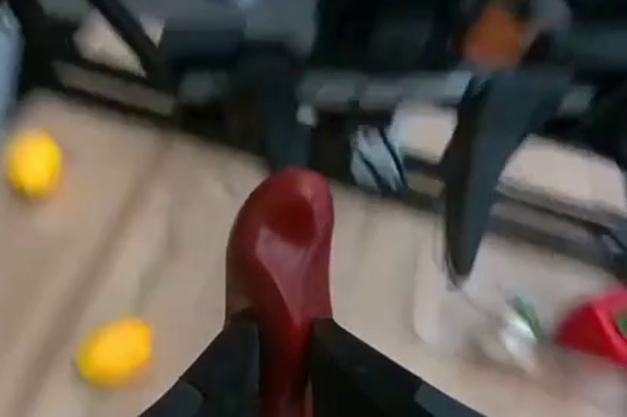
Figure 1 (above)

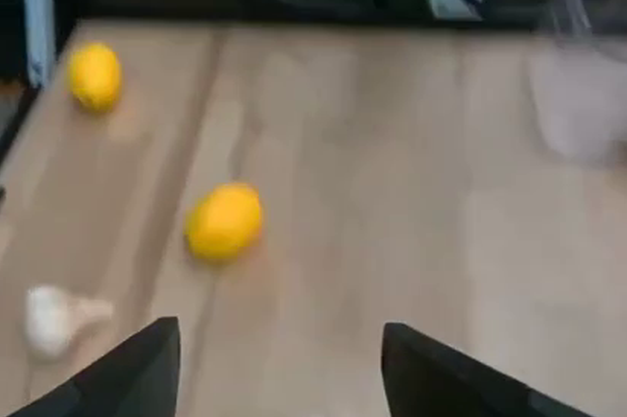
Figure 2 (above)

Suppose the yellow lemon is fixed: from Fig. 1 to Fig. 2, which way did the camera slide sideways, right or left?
left

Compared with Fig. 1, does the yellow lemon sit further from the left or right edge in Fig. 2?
left

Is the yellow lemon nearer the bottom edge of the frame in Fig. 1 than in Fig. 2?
yes

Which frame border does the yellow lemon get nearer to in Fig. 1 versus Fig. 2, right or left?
left

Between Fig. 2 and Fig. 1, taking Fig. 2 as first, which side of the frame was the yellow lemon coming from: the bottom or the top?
the top

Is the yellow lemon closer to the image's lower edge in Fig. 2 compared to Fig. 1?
no

